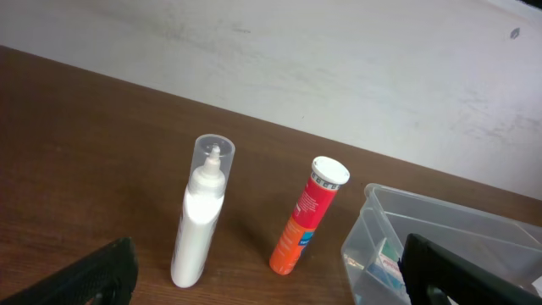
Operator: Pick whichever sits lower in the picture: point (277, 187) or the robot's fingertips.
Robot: The robot's fingertips.
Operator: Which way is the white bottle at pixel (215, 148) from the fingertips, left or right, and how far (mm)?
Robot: Left: 40 millimetres.
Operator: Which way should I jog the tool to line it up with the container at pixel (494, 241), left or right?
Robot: Right.
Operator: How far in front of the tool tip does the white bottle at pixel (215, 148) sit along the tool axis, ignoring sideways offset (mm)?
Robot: 110 millimetres.
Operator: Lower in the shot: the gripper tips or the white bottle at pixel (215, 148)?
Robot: The gripper tips.
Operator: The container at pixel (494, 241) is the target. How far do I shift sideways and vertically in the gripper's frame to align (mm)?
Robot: Right: 294 millimetres / down: 190 millimetres.
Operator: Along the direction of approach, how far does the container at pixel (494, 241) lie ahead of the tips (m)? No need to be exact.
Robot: 0.20 metres.
